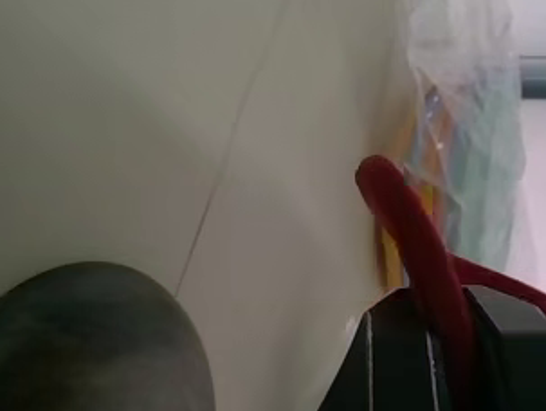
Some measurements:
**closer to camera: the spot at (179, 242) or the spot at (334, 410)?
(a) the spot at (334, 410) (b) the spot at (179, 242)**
a

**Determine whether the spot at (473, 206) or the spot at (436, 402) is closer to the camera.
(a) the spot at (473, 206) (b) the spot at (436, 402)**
b

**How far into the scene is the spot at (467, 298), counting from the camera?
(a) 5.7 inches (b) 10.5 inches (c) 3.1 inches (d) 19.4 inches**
c

